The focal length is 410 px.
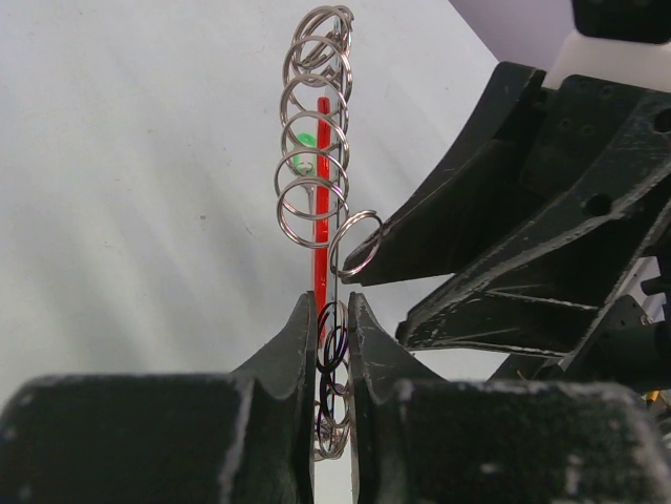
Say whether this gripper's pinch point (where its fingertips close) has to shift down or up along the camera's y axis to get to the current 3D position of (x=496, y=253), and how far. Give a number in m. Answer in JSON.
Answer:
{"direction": "up", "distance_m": 0.018}

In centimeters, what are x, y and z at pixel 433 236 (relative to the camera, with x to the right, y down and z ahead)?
(4.2, -0.8, 18.2)

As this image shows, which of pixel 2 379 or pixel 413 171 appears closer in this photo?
pixel 2 379

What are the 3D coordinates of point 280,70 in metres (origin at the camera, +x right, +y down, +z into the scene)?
(-0.061, -0.191, 0.423)

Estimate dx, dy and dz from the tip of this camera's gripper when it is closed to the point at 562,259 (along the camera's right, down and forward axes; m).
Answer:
(0.087, -0.016, 0.005)

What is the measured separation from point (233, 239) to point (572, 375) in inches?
13.63

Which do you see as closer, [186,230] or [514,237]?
[514,237]

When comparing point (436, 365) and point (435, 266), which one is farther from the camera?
point (436, 365)

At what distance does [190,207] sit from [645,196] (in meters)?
0.29

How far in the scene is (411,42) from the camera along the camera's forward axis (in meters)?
0.54

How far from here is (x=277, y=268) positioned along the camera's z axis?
1.080 ft

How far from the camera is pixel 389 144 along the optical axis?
0.44 m

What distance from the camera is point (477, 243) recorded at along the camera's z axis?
199 mm

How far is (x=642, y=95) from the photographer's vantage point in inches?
5.82

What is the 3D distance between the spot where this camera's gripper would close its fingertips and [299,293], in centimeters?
18.1

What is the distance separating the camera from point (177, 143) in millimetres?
339

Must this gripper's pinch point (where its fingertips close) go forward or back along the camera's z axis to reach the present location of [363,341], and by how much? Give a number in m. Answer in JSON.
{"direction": "back", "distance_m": 0.051}

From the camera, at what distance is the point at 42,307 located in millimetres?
253

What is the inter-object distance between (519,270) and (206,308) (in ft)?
0.72

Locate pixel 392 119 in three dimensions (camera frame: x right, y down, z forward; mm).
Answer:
(61, -153, 462)

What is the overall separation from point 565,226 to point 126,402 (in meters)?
0.14

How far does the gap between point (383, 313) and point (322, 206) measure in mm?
238

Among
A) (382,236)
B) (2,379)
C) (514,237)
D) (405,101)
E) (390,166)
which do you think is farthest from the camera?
(405,101)

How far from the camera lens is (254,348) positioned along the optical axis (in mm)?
296

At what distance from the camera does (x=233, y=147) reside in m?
0.36

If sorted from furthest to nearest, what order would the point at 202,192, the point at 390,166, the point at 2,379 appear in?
1. the point at 390,166
2. the point at 202,192
3. the point at 2,379

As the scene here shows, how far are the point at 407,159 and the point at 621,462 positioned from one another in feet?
1.43
